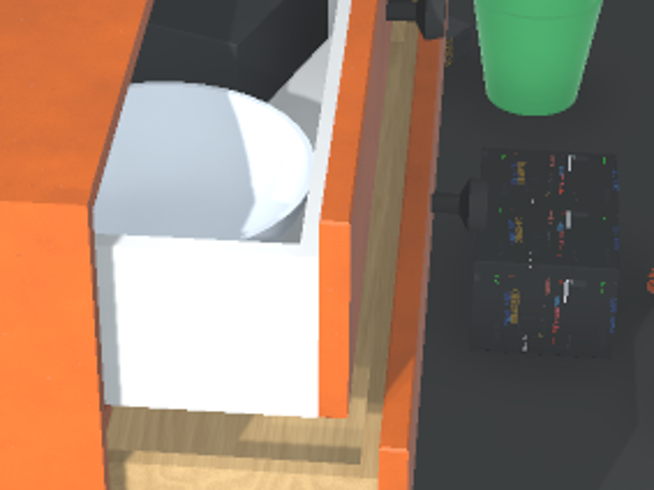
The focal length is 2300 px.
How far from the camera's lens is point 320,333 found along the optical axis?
2.953 ft

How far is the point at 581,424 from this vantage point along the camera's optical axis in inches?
50.58

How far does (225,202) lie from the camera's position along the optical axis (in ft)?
3.405

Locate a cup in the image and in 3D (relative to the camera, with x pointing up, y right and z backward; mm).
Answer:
(534, 47), at (129, 135, -1506)

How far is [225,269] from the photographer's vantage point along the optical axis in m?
0.888
